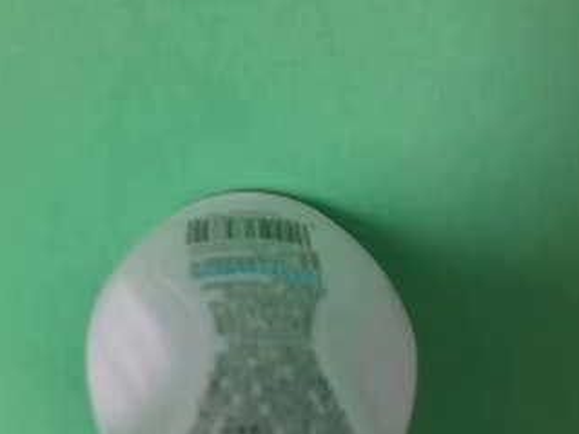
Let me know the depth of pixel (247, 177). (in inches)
Around 7.4in.
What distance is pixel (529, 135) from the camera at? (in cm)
Somewhere near 19.0cm.
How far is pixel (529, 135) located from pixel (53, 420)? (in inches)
About 3.8in apart.
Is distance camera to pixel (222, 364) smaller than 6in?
yes
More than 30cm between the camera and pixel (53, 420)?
no
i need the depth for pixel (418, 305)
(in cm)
That's 19.7cm.
